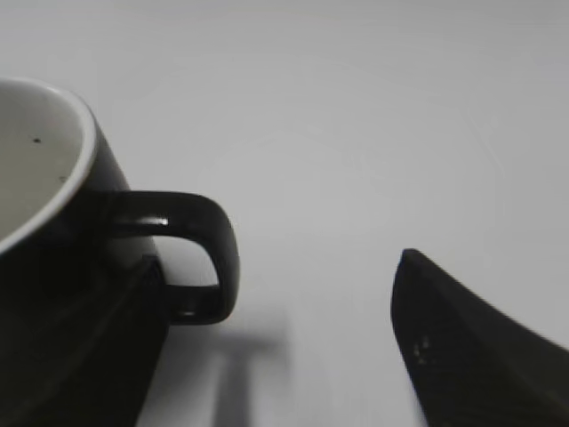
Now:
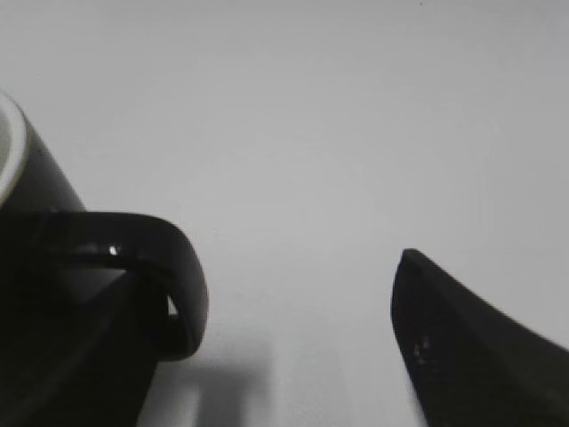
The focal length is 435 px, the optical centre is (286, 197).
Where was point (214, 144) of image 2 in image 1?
[233, 142]
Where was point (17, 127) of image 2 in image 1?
[86, 120]
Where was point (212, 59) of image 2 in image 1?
[229, 63]
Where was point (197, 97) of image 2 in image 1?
[216, 98]
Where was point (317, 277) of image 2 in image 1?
[329, 260]
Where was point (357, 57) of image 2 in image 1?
[364, 62]
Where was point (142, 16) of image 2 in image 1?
[162, 23]
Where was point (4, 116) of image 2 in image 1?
[74, 112]
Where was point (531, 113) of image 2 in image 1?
[526, 114]
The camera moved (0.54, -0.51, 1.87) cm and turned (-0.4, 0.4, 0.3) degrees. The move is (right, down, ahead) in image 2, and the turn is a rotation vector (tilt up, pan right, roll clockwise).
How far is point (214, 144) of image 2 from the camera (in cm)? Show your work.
Same point in image 1: (233, 142)
Lens distortion: small
With the camera's turn undone = (233, 142) rotated by (0.4, -0.4, -0.3) degrees = (230, 139)
Shift in x = 230 - 214 = 16 px
Pixels from centre = 230 - 286 = -56 px
Depth = (focal length × move right - pixels from centre × move ahead) / shift = (435 × 0.54 - (-56) × 1.87) / 16 = (234.9 - (-104.72)) / 16 = 339.62 / 16 = 21.2 cm
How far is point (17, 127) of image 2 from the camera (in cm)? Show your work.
Same point in image 1: (86, 120)
Lens distortion: small
With the camera's turn undone = (86, 120) rotated by (0.4, -0.4, -0.3) degrees = (82, 118)
Shift in x = 82 - 17 = 65 px
Pixels from centre = 82 - 286 = -204 px
Depth = (focal length × move right - pixels from centre × move ahead) / shift = (435 × 0.54 - (-204) × 1.87) / 65 = (234.9 - (-381.48)) / 65 = 616.38 / 65 = 9.5 cm
